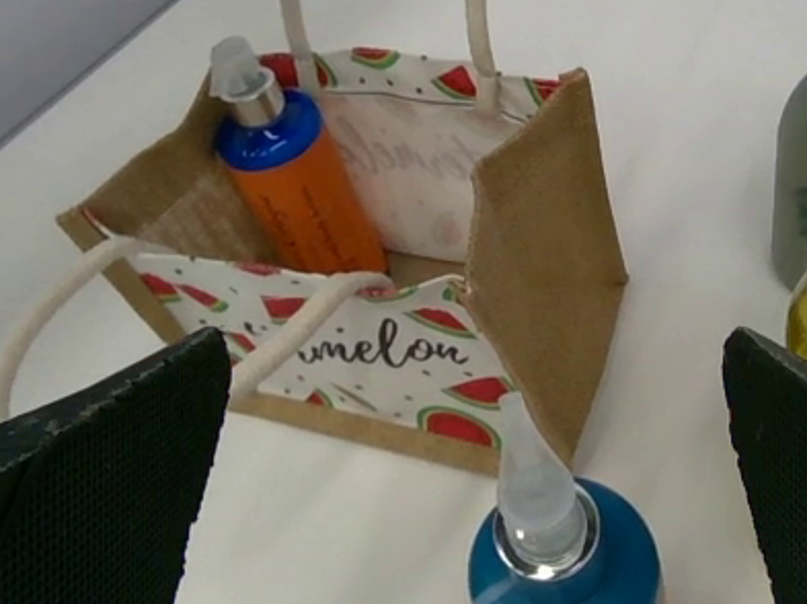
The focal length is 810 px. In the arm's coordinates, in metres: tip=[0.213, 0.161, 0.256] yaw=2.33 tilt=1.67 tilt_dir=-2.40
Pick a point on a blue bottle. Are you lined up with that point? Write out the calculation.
Blue bottle: at (565, 594)
Going straight down, the gripper lands at: (533, 513)
Gap right in the picture ≈ 0.003 m
Gap up in the picture ≈ -0.008 m
Picture right, in the arm's axes = (cos(yaw), sin(yaw)) = (cos(2.33), sin(2.33)) = (-0.688, 0.725)
Picture up, in the arm's axes = (-sin(yaw), cos(yaw)) = (-0.725, -0.688)
Move = gap right * picture right + gap up * picture up = 0.003 * (-0.688, 0.725) + (-0.008) * (-0.725, -0.688) = (0.004, 0.008) m
Target = tip + move = (0.213, 0.161) + (0.004, 0.008) = (0.217, 0.169) m
Distance to move = sqrt(0.004^2 + 0.008^2) = 0.009 m
Lined up (within 0.02 m)? 0.009 < 0.02, so yes
